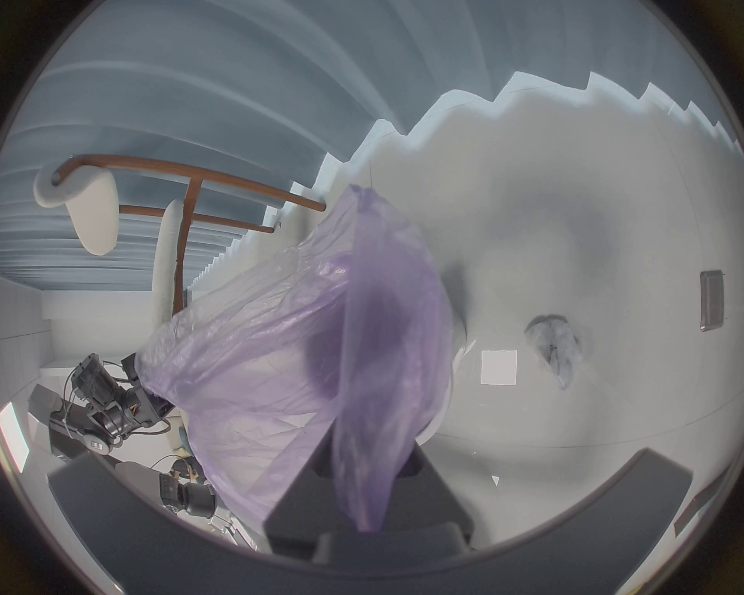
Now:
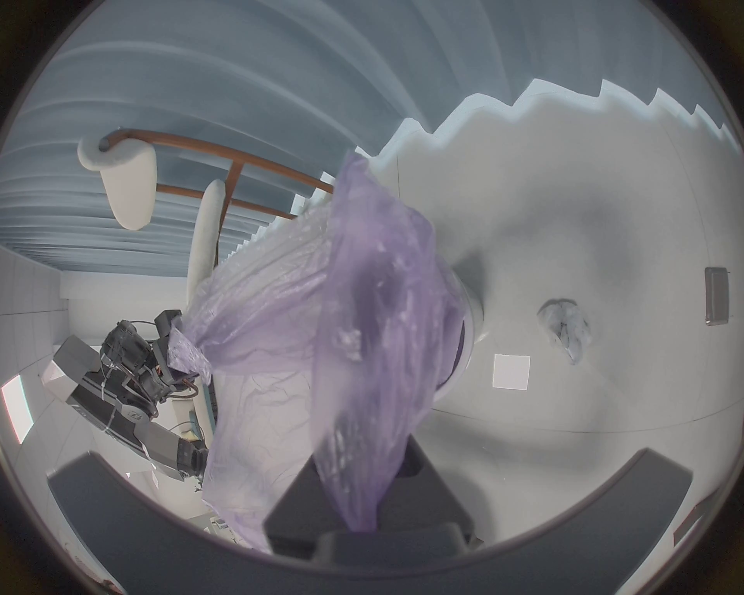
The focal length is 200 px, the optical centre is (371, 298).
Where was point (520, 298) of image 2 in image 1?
[505, 314]
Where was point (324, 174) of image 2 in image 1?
[295, 185]
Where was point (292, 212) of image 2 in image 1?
[264, 223]
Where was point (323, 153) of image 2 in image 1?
[291, 162]
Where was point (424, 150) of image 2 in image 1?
[398, 153]
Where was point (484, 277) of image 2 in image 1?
[466, 293]
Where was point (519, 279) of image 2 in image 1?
[504, 295]
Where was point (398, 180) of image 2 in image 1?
[371, 187]
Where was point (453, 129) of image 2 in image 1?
[429, 130]
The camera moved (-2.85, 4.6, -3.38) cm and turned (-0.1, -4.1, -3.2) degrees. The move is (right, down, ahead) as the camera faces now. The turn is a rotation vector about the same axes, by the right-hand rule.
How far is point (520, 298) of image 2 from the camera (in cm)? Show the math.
Same point in image 1: (505, 314)
Lens distortion: too large to triangulate
Estimated depth ≈ 35.2 cm
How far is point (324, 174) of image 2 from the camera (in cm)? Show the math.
Same point in image 1: (295, 185)
Lens distortion: too large to triangulate
Estimated depth ≈ 74.3 cm
